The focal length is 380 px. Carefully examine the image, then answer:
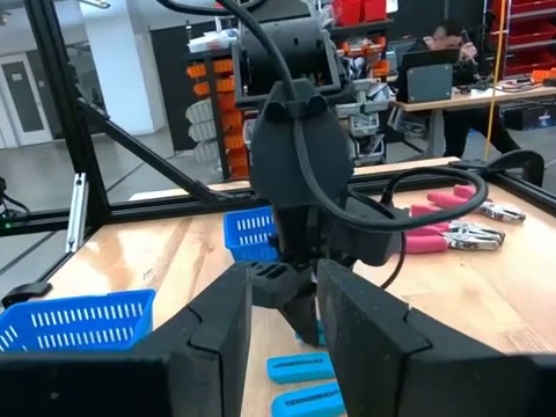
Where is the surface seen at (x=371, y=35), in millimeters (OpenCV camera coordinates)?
(506, -951, 2107)

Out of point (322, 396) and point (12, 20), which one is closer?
point (322, 396)

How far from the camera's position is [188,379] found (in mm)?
40

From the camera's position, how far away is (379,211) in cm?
29.6

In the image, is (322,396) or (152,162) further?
(152,162)

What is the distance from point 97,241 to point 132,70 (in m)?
4.42

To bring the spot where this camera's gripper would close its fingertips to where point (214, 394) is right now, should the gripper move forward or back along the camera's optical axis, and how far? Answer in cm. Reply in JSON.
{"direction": "back", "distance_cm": 5.5}

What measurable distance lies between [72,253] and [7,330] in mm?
275

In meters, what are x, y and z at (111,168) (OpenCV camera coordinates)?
(-1.683, -0.404, 3.666)

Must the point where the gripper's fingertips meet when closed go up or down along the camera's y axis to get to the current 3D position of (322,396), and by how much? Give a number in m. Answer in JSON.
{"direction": "down", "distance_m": 0.122}

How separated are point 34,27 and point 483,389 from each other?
741 millimetres

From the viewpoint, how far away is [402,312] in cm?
7.4

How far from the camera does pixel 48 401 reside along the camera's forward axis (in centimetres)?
3.5

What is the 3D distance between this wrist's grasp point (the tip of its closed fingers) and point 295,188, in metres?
0.12

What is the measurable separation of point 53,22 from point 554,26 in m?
4.15

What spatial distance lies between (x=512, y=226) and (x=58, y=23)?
75.4 cm

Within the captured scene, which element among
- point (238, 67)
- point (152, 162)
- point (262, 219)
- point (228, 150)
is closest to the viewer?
point (238, 67)

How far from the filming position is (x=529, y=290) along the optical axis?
15.57 inches

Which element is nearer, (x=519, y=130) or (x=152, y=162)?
(x=152, y=162)

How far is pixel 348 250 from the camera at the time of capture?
30.0 centimetres

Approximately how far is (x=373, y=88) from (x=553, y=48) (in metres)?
2.11

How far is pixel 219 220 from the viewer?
26.09 inches

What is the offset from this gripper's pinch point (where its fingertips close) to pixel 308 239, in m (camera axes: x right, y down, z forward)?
(0.022, 0.005, 0.193)

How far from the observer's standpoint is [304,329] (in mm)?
327

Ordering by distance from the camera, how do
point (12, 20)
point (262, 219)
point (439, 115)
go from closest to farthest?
point (262, 219), point (439, 115), point (12, 20)

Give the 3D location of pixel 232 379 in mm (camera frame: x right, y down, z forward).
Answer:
(-9, 32, 70)

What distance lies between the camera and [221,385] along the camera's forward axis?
5.9 centimetres
